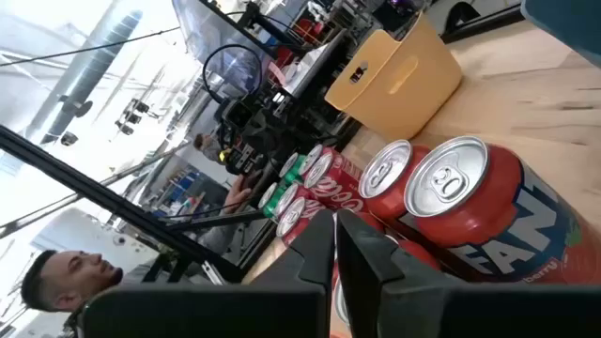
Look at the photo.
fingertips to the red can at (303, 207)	9.2 in
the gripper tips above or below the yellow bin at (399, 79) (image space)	below
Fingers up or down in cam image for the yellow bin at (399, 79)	up
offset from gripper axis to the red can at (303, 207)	left by 0.5 in, then down by 4.1 in
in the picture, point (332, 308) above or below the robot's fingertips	below
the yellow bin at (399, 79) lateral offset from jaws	right by 5.0 in
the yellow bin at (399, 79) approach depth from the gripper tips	14.3 in
